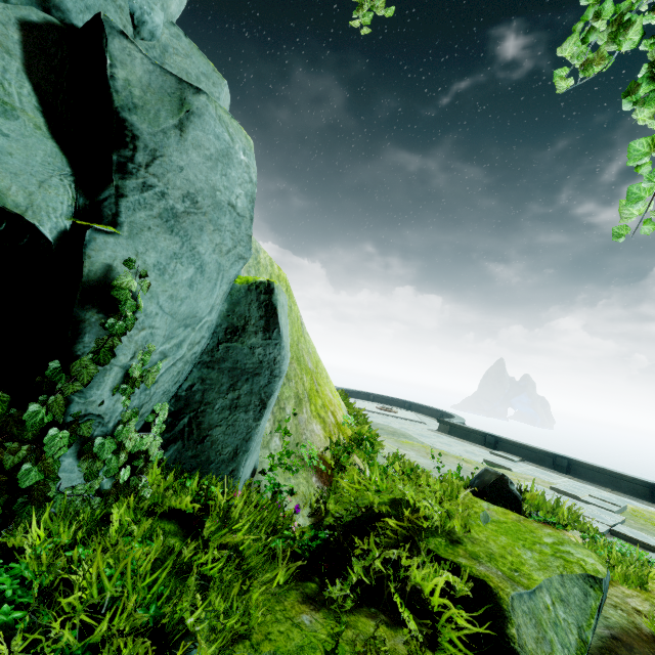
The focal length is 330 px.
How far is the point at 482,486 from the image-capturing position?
509 cm

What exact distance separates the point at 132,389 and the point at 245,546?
1.70 meters

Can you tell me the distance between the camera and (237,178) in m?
3.84

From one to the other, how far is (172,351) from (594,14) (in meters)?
4.63

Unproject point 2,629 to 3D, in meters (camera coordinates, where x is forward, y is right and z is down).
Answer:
(1.78, -1.76, 1.64)

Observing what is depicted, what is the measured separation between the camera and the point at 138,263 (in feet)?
9.61

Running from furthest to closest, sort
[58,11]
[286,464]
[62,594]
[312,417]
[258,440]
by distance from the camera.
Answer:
1. [312,417]
2. [286,464]
3. [258,440]
4. [58,11]
5. [62,594]

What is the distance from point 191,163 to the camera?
3311 millimetres

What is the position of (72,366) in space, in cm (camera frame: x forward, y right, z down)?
(256, -199, 31)

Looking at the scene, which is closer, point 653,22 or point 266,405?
point 653,22

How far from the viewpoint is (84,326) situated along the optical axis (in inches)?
103

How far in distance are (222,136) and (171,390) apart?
286 centimetres

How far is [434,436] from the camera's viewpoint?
20.3 meters

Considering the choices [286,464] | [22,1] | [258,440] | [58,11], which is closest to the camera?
[22,1]

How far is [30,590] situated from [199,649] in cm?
107

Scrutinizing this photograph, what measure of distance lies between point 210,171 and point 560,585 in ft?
17.6

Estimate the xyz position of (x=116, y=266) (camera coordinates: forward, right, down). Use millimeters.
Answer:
(2770, -1787, -515)

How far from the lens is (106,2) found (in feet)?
10.3

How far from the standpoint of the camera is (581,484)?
1521 cm

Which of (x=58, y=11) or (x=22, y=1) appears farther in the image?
(x=58, y=11)

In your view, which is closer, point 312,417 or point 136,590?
point 136,590

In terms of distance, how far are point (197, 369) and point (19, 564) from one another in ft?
6.85

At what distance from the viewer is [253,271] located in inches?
266
